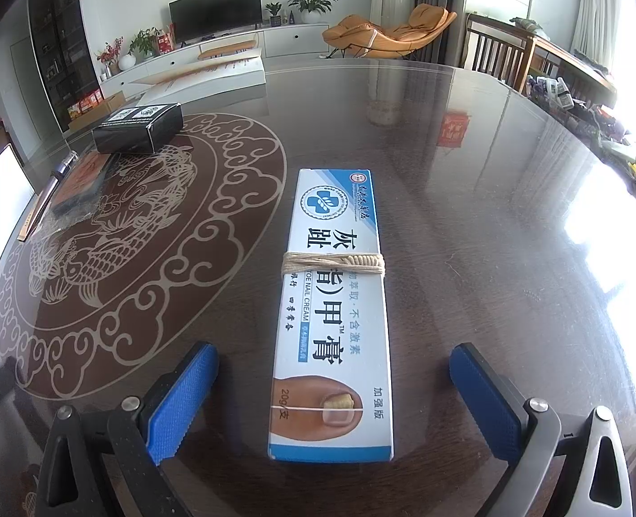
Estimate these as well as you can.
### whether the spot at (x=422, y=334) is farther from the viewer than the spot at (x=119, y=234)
no

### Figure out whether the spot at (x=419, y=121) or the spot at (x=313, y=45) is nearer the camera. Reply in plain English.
the spot at (x=419, y=121)

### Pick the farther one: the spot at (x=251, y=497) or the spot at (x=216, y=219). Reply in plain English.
The spot at (x=216, y=219) is more distant.

